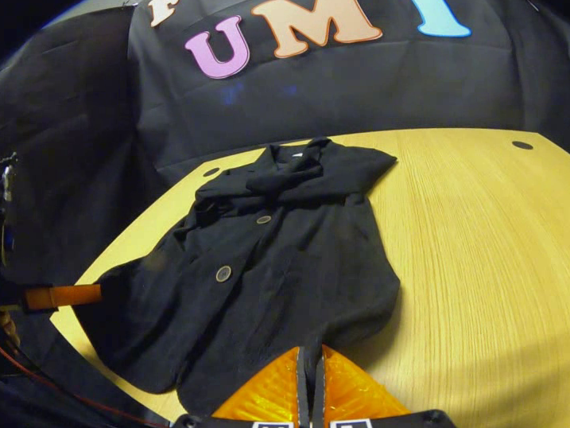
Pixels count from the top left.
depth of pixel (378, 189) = 39.1 centimeters.
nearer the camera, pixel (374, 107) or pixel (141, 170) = Pixel (374, 107).
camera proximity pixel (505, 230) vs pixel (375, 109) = Pixel (505, 230).
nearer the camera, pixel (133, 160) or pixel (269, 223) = Pixel (269, 223).
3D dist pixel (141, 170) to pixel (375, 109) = 107.2 centimeters.
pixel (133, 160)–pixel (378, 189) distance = 116.9 centimeters.
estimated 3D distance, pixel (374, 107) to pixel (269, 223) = 64.1 centimeters.
